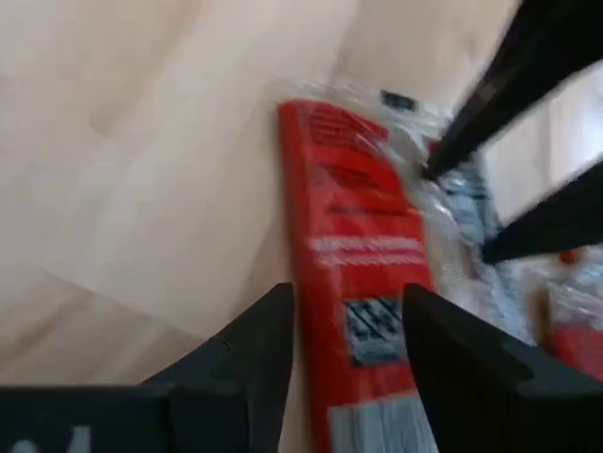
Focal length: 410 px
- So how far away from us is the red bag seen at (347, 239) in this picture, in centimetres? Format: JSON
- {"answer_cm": 11.3}
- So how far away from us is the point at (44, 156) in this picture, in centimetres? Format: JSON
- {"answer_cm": 8.7}
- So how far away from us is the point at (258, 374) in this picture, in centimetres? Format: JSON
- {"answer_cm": 6.3}
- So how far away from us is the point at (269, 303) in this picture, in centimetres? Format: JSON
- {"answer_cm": 8.9}
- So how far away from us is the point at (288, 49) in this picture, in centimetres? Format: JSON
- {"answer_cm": 13.7}
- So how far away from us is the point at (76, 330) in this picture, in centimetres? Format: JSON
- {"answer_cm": 8.1}
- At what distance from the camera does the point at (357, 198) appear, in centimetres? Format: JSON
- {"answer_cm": 11.9}
